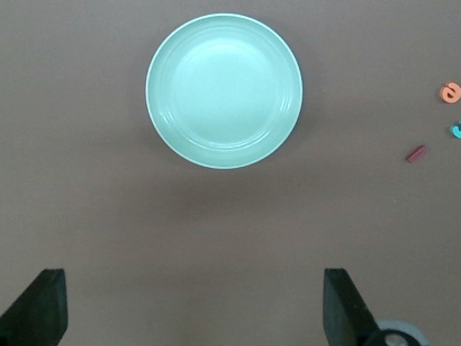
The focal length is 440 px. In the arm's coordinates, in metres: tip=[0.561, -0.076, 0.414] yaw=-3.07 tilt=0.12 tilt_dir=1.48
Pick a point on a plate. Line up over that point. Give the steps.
Plate: at (224, 85)
Spot straight below the gripper: (221, 94)
Error right in the picture ~ 0.004 m
Error up in the picture ~ 0.012 m
Picture right, in the arm's axes = (cos(yaw), sin(yaw)) = (cos(-3.07), sin(-3.07)) = (-0.997, -0.072)
Picture up, in the arm's axes = (-sin(yaw), cos(yaw)) = (0.072, -0.997)
Move = error right * picture right + error up * picture up = 0.004 * (-0.997, -0.072) + 0.012 * (0.072, -0.997) = (-0.003, -0.012) m
Goal = tip + move = (0.561, -0.076) + (-0.003, -0.012) = (0.558, -0.088) m
Distance to move = sqrt((-0.003)**2 + (-0.012)**2) = 0.012 m
Lined up before moving (within 0.02 m)? 0.012 < 0.02, so yes
